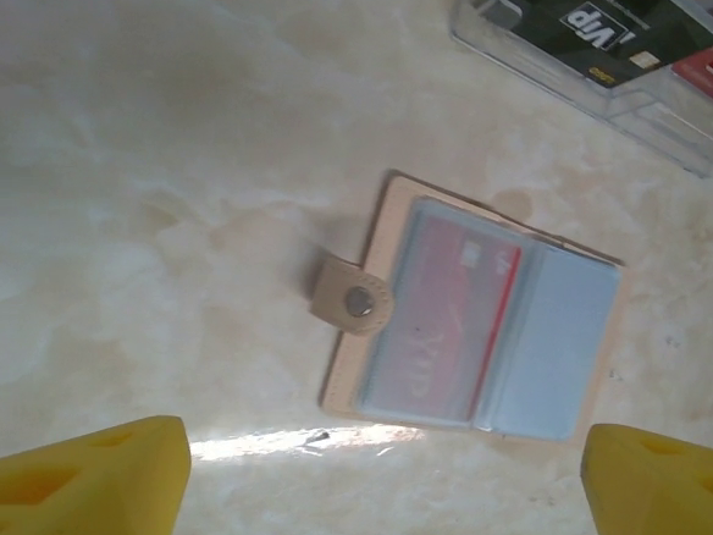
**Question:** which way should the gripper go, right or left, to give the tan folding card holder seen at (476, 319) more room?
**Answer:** left

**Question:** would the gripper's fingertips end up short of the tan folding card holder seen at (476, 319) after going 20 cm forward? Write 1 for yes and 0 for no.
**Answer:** 0

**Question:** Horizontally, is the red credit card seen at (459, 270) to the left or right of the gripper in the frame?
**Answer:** right

